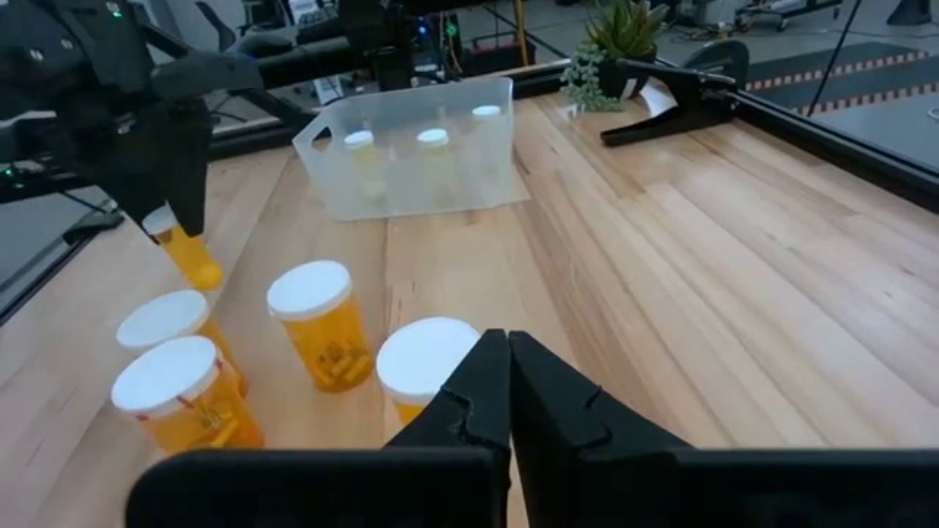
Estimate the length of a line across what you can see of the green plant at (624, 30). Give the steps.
Real span ≈ 9.2 cm
Edge pixels: (587, 30), (663, 30)
Span in the image = 663 - 587 = 76 px
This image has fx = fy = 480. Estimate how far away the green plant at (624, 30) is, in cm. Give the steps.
Depth = focal length * real span / span in the image = 480 * 9.2 / 76 = 58.1 cm
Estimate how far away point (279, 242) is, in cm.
44.4
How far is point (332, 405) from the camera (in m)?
0.273
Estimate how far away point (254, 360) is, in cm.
31.5
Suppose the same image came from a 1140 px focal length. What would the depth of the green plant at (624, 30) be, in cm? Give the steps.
Depth = focal length * real span / span in the image = 1140 * 9.2 / 76 = 138.0 cm
